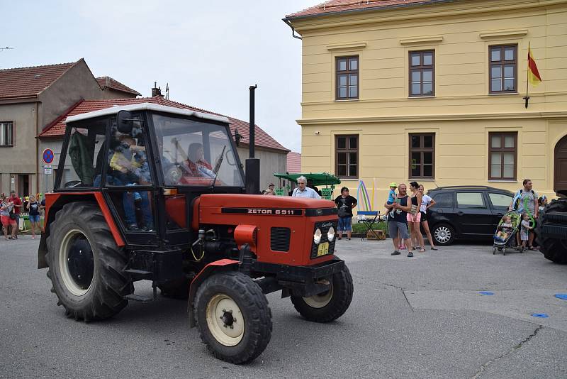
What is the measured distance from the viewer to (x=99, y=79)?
32062 millimetres

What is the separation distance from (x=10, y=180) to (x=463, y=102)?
22.8m

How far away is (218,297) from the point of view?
4648 mm

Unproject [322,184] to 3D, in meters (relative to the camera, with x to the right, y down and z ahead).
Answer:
(1.45, -0.17, 18.81)

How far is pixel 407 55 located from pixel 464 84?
2.50 m

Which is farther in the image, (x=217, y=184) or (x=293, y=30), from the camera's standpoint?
(x=293, y=30)

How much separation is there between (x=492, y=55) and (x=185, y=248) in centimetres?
1737

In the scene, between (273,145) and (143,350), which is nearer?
(143,350)

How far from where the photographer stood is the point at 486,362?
453 cm

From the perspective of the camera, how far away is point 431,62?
19.8 meters

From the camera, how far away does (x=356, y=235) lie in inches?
609

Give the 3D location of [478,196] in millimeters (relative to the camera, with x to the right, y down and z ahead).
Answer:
(5156, 196, 13273)

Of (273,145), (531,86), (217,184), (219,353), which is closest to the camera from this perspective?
(219,353)

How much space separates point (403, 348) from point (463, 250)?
7864 millimetres

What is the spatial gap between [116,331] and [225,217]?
1798mm

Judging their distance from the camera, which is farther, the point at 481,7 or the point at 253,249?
the point at 481,7

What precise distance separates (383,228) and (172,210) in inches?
439

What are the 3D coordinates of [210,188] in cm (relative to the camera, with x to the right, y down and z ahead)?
(-82, -1, 560)

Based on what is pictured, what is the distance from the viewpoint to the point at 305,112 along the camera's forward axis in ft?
69.7

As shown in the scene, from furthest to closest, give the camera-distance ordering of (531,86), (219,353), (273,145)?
1. (273,145)
2. (531,86)
3. (219,353)

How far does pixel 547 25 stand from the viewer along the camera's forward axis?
60.1 ft

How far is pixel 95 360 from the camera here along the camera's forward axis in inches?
180

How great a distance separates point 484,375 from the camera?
4.23 m
